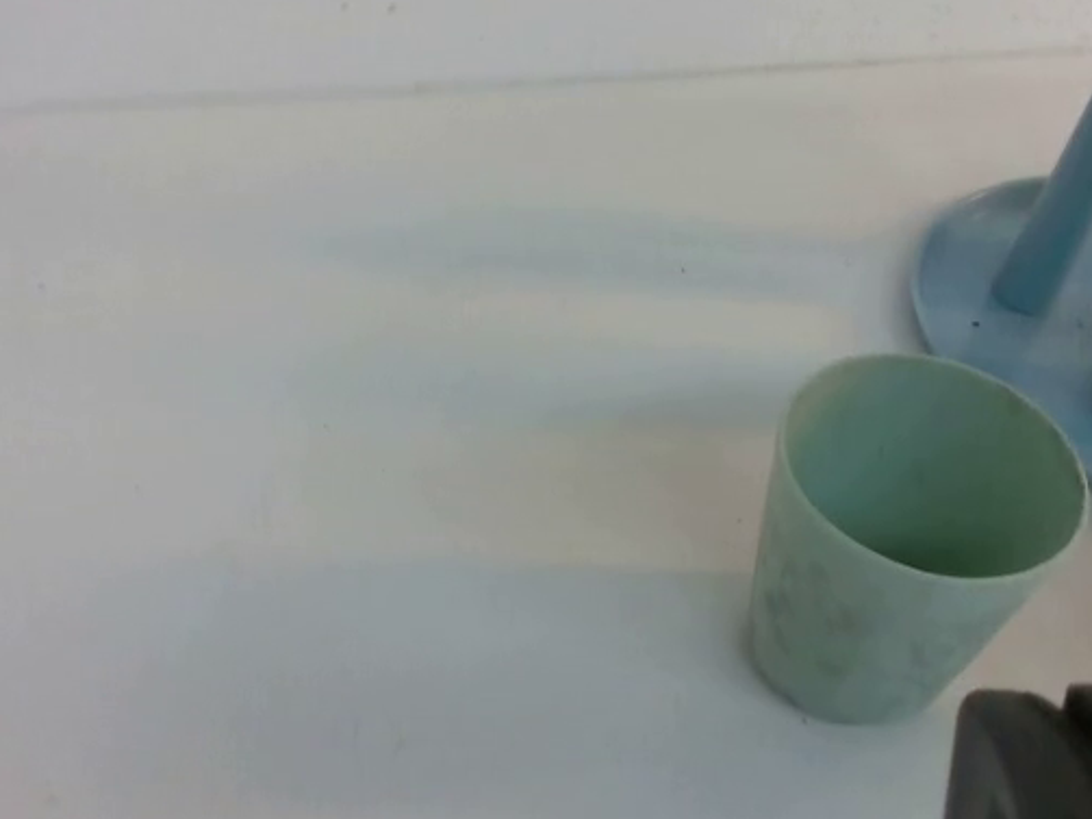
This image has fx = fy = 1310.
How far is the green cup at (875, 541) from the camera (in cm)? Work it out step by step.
Physical size ≈ 10.6 cm
Endpoints: (764, 677), (1004, 384)
Apparent size = sqrt((1004 - 764)^2 + (677 - 384)^2) = 379 px
Distance = focal length * physical size / apparent size = 1310 * 10.6 / 379 = 36.6 cm
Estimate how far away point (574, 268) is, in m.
0.521
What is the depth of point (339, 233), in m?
0.519
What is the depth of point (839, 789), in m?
0.368
